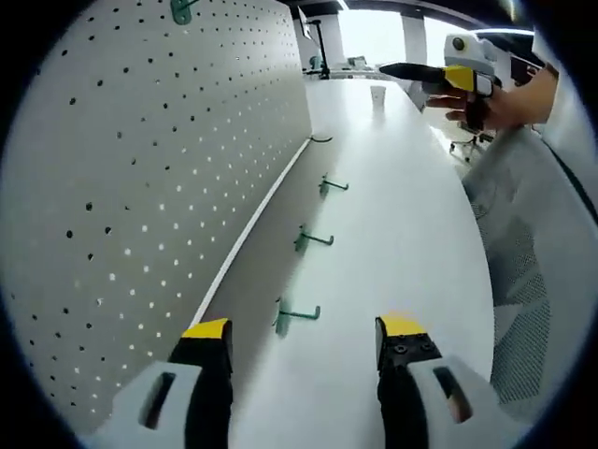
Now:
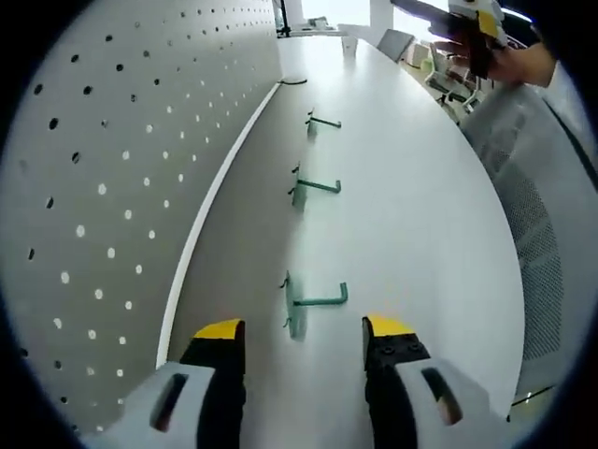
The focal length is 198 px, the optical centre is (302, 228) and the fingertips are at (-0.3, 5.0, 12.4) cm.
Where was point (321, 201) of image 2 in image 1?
[316, 250]
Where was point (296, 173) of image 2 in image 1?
[302, 228]
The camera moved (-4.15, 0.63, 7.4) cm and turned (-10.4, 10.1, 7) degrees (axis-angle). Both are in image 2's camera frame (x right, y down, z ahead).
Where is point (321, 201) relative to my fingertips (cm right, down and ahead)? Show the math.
Match in image 1: (316, 250)
Lens distortion: small
Corrected for the turn = (316, 250) rotated by (10.4, -10.1, -7) degrees = (281, 214)
Disparity in x = 281 − 321 = -40 px
Pixels from centre = 281 − 302 = -21 px
Depth = (focal length × move right − pixels from centre × move ahead) / disparity = (198 × (-4.15) − (-21) × 7.4) / (-40) = (-821.7 − (-155.4)) / (-40) = -666.3 / (-40) = 16.7 cm
Right of the camera = (x − centre x) × depth / focal length = (321 − 302) × 16.7 / 198 = 1.6 cm
Down from the camera = (y − centre y) × depth / focal length = (201 − 228) × 16.7 / 198 = -2.3 cm
Offset = (right, down, depth) − fingertips = (1.6, -2.3, 16.7) − (-0.3, 5.0, 12.4) = (1.9, -7.3, 4.3) cm
Between the fingers? no
